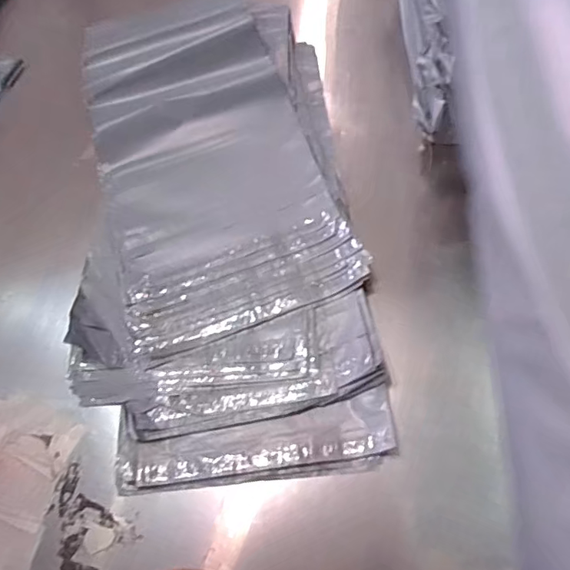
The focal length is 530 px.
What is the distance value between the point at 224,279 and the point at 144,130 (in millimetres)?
294

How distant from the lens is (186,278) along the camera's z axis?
722 millimetres

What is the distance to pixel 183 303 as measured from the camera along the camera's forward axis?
708 mm

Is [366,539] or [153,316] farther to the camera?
[153,316]

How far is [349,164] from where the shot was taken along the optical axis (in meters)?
0.808

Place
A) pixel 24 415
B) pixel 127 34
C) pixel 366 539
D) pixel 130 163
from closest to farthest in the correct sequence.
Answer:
1. pixel 366 539
2. pixel 24 415
3. pixel 130 163
4. pixel 127 34

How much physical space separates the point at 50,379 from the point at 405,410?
1.594ft

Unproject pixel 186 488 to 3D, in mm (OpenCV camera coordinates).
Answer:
(-114, 233, 622)

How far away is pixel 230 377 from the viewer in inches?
26.16

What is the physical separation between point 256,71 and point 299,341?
50.3 cm

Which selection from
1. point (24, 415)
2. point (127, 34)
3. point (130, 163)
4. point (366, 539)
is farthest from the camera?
point (127, 34)

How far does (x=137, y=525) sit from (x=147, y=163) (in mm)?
483

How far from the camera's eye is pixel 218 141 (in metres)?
0.820

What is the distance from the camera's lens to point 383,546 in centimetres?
59.0

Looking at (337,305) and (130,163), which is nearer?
(337,305)

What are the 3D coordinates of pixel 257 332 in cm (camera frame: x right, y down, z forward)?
(-3.5, 6.0, 68.5)

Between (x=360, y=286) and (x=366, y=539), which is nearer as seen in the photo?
(x=366, y=539)

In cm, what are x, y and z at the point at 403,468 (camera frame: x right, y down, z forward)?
(13.5, 20.9, 61.8)

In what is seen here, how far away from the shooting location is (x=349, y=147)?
32.54 inches

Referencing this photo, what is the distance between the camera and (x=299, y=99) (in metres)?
0.883

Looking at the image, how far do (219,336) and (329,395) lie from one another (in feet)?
0.522

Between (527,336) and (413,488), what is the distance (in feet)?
1.409

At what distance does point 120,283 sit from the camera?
0.711 meters
